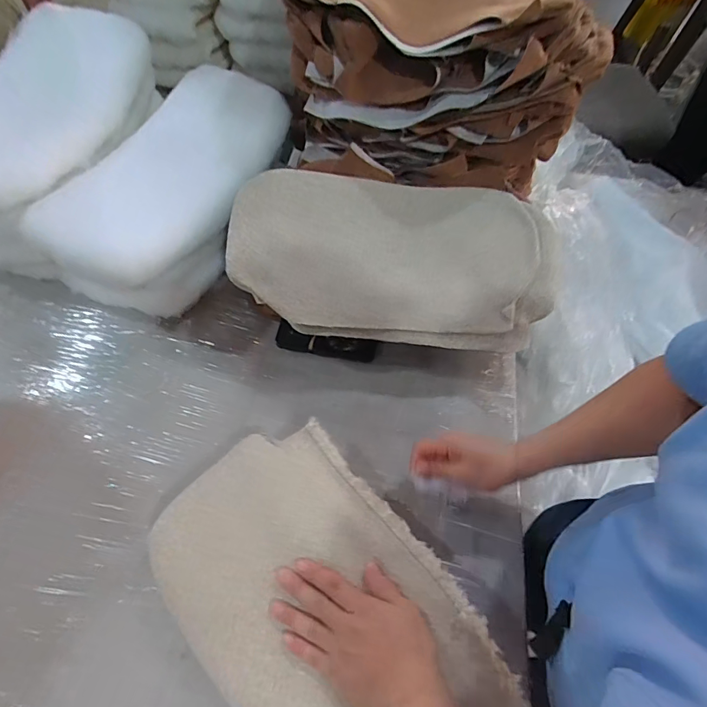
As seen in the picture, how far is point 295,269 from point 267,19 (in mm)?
560

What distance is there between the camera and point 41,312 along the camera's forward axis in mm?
725

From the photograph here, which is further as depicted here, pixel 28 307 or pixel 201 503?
pixel 28 307

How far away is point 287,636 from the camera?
46.4cm

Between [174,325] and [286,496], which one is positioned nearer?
[286,496]

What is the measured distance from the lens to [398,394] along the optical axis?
25.92 inches

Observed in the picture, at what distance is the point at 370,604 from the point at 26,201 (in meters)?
0.719

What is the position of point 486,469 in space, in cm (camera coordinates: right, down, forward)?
(16.2, 14.1, 51.0)

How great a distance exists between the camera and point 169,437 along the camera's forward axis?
2.051 ft

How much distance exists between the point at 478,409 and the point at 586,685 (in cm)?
37.8

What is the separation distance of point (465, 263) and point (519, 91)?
10.02 inches

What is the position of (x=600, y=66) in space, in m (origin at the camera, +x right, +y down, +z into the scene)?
(0.364, -0.422, 0.617)

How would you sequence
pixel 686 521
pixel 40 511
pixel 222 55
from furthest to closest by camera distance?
pixel 222 55
pixel 40 511
pixel 686 521

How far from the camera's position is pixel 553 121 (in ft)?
2.159

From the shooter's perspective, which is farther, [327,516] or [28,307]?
[28,307]

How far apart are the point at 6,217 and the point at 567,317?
913mm

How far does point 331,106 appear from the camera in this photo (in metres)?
0.648

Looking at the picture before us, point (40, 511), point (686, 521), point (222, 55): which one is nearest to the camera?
point (686, 521)

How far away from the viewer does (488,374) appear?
68.0 centimetres

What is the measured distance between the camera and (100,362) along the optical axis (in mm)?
680

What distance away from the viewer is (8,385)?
0.662 meters

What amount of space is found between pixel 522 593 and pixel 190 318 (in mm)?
642

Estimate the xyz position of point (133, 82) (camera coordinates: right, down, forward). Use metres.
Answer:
(-0.396, -0.489, 0.756)
